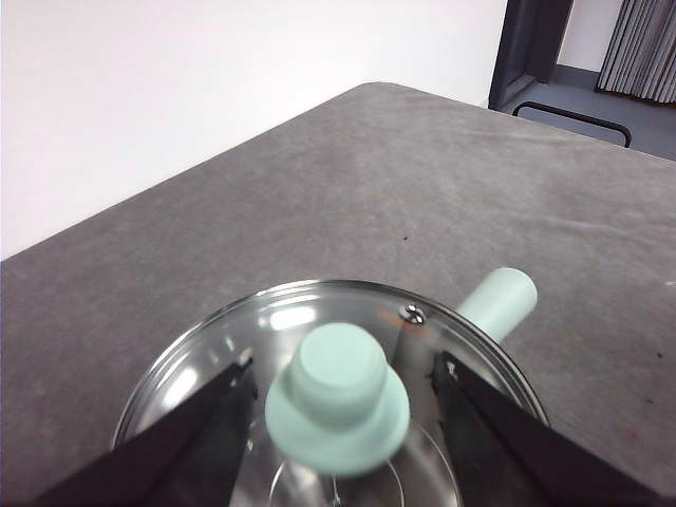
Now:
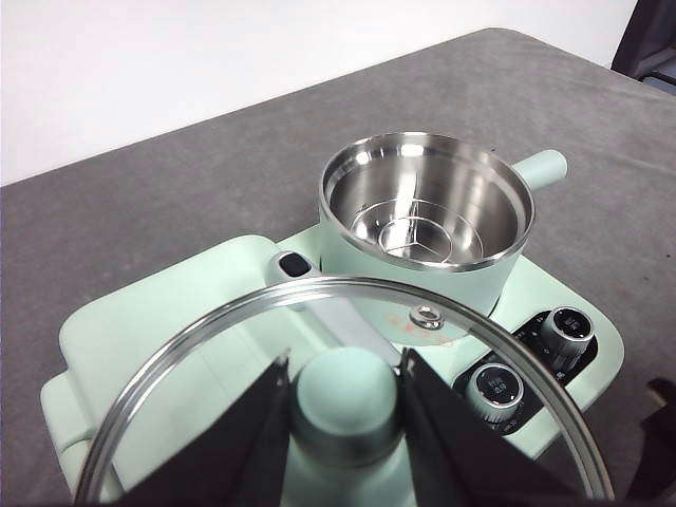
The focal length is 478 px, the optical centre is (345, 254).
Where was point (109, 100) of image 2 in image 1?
out of view
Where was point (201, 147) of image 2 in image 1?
out of view
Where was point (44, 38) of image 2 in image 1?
out of view
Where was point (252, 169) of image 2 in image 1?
[66, 338]
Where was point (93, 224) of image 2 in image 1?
out of view
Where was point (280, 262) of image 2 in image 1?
out of view
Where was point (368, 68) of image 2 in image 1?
[230, 150]
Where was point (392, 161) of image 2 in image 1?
[266, 349]
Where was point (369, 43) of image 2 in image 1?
[225, 121]
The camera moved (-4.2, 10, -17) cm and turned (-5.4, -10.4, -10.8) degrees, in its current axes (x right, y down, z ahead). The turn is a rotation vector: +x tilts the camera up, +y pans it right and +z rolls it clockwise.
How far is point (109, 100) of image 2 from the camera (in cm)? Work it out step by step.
Same point in image 1: out of view, so can't triangulate
Depth: about 58.3 cm
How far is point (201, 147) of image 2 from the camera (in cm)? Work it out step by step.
Same point in image 1: out of view, so can't triangulate
Depth: about 62.9 cm
